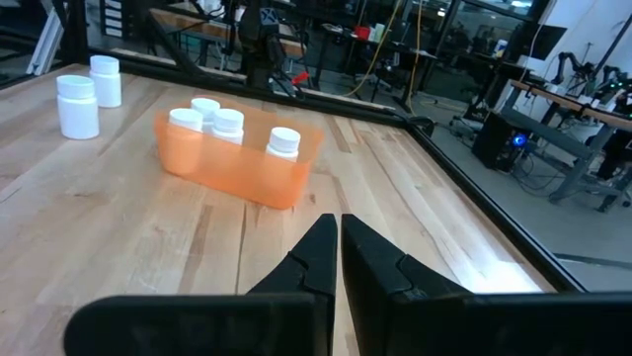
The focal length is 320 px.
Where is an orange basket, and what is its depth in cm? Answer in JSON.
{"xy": [231, 167], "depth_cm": 36.3}
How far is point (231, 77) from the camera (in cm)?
73.6
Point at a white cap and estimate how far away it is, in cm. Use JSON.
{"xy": [75, 85], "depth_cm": 36.8}
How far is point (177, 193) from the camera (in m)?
0.354
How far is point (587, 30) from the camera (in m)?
3.908
